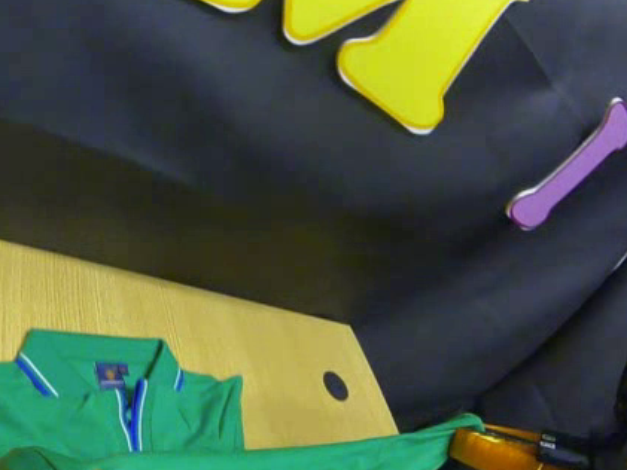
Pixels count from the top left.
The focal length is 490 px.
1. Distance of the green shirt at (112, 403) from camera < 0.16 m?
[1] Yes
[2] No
[2] No
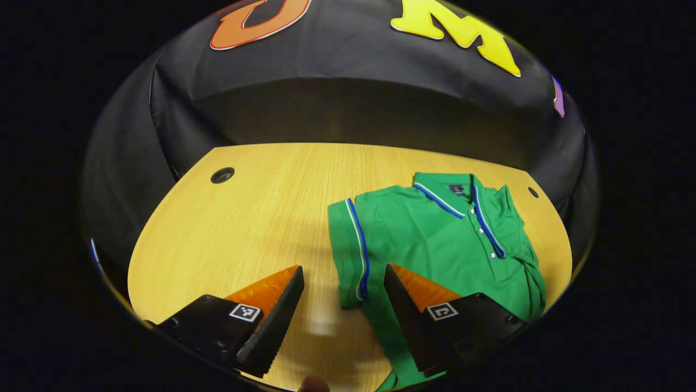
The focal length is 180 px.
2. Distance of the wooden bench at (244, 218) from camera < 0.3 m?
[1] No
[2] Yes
[2] Yes
